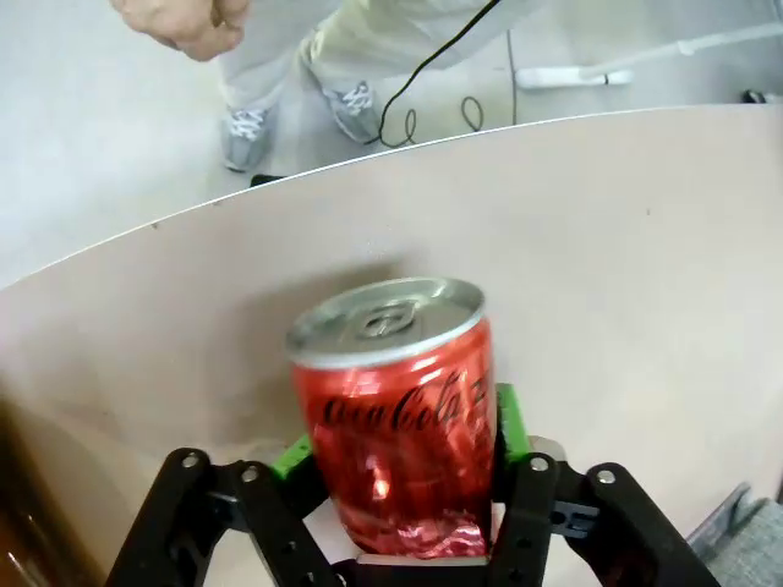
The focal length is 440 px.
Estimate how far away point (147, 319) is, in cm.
12.8
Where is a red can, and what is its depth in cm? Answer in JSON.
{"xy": [393, 355], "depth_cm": 9.2}
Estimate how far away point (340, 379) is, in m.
0.094
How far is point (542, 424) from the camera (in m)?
0.180
